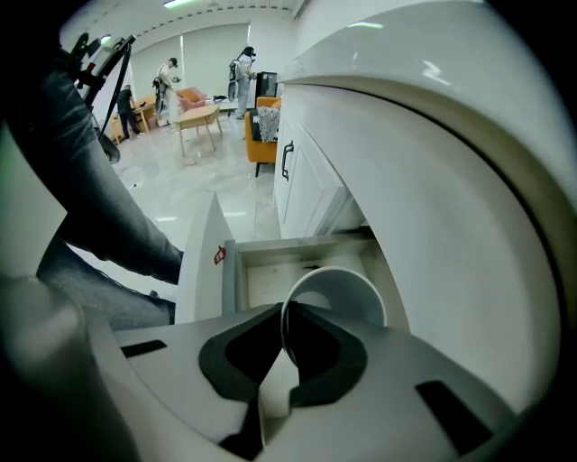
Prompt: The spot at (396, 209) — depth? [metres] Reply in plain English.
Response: It's roughly 0.082 meters from the lens.

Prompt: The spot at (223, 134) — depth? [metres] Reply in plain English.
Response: It's roughly 1.647 meters from the lens.

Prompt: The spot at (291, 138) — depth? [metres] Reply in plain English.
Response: It's roughly 0.366 meters from the lens.

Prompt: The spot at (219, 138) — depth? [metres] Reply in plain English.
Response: It's roughly 1.572 meters from the lens.

